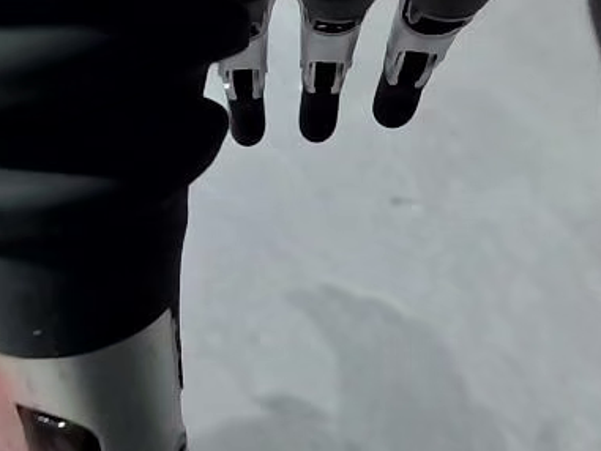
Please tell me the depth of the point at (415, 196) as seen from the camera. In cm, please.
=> 40 cm
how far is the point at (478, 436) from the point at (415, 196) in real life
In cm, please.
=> 18 cm
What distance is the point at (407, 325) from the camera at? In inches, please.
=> 14 in
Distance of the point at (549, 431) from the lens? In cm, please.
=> 40 cm
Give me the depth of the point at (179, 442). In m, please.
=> 0.08 m
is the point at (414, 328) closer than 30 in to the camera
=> yes
